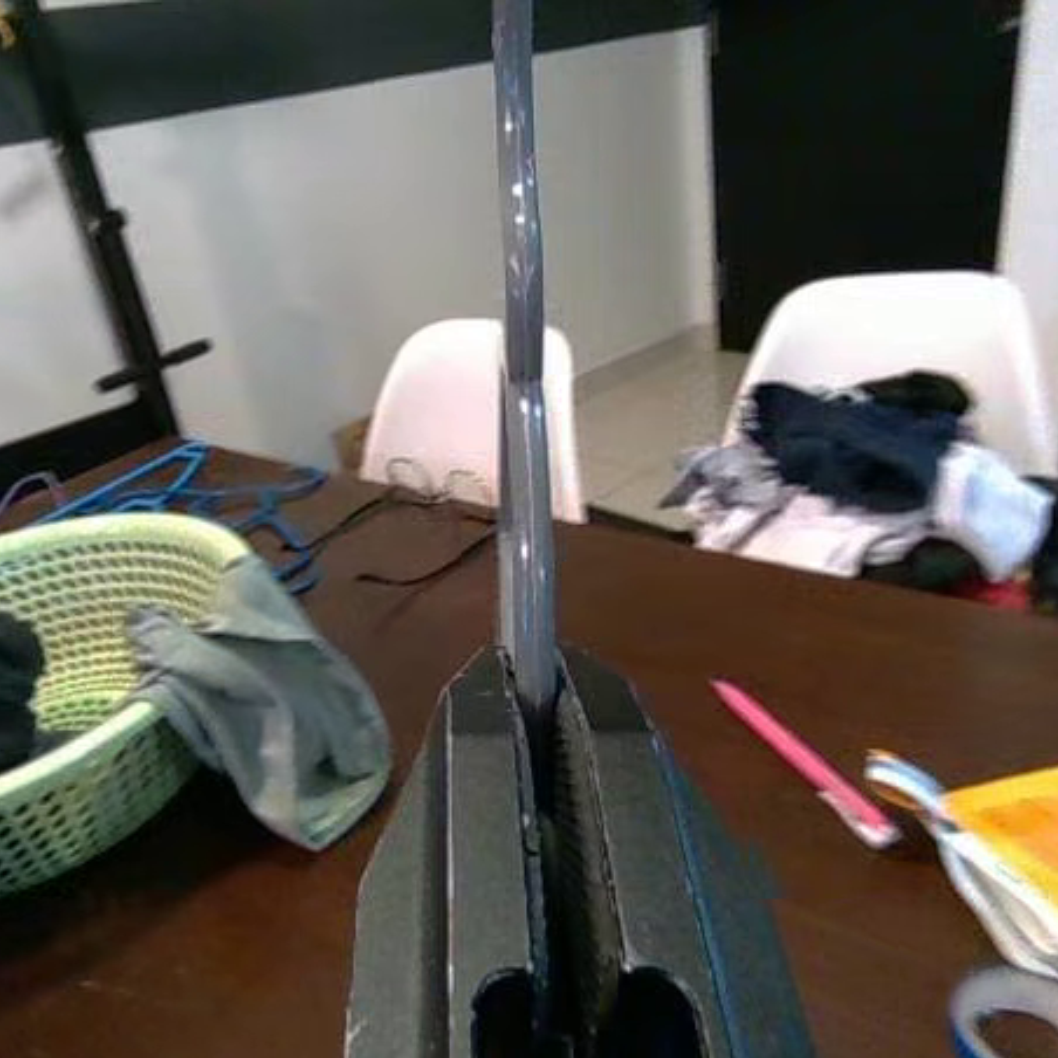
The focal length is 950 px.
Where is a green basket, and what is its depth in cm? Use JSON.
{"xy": [36, 820], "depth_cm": 43.4}
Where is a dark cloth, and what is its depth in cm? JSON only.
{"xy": [862, 455], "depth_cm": 88.1}
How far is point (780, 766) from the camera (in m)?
0.460
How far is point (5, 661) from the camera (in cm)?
47.7
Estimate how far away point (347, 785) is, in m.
0.493
